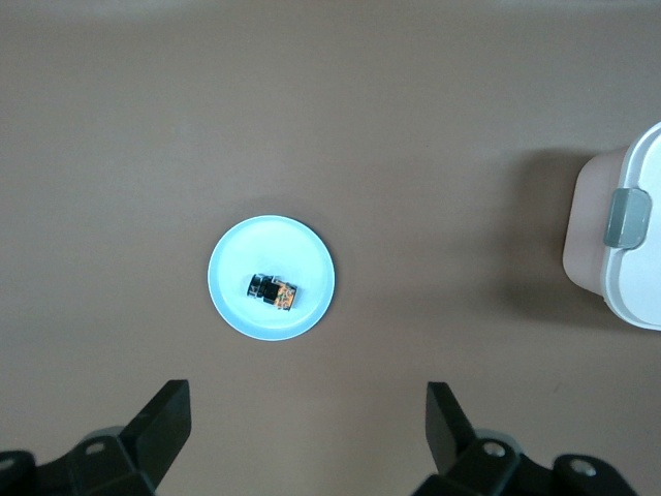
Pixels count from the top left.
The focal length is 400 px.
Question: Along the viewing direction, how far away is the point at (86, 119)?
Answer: 58.0 cm

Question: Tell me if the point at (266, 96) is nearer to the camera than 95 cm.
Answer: Yes

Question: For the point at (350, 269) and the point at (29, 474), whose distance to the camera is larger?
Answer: The point at (350, 269)

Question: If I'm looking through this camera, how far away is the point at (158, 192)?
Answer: 59.1 cm

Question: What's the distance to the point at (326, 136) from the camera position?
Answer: 57.8 cm

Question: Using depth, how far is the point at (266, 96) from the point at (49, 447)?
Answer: 65.6 cm

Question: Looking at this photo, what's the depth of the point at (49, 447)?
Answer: 64.3 cm

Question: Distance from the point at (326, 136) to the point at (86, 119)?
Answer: 35.3 cm

